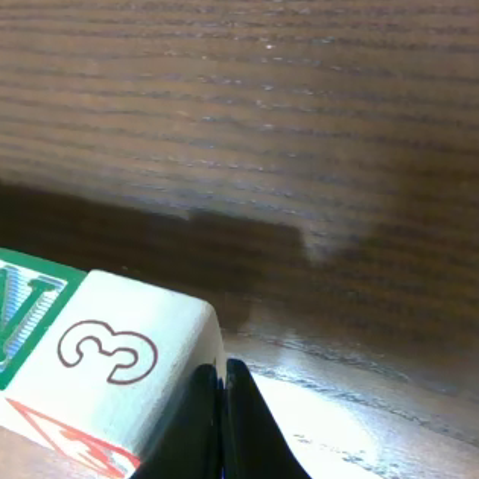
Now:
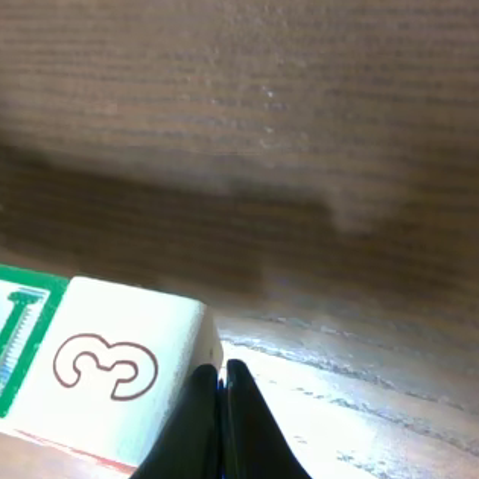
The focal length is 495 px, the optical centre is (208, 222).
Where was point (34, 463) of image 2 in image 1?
[10, 458]
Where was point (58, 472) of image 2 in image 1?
[36, 469]
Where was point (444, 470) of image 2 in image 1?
[464, 475]
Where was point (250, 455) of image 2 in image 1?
on the gripper
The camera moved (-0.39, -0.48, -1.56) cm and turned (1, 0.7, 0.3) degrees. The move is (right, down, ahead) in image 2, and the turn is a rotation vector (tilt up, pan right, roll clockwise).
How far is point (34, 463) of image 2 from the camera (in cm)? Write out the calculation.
In image 1: (10, 458)
Lens distortion: small
Corrected for the turn = (10, 458) rotated by (-1, -0.7, -0.3) degrees = (2, 471)
Shift in x = 2 - 34 = -32 px
Pixels from centre = 2 - 208 = -206 px
Depth = (focal length · move right - pixels from centre · move ahead) / shift = (495 · (-0.39) - (-206) · (-1.56)) / (-32) = (-193.05 - 321.36) / (-32) = -514.41 / (-32) = 16.1 cm
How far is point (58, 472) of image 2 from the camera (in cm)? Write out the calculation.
In image 1: (36, 469)
Lens distortion: small
Corrected for the turn = (36, 469) rotated by (-1, -0.7, -0.3) degrees = (29, 482)
Shift in x = 29 - 58 = -29 px
Pixels from centre = 29 - 208 = -179 px
Depth = (focal length · move right - pixels from centre · move ahead) / shift = (495 · (-0.39) - (-179) · (-1.56)) / (-29) = (-193.05 - 279.24) / (-29) = -472.29 / (-29) = 16.3 cm
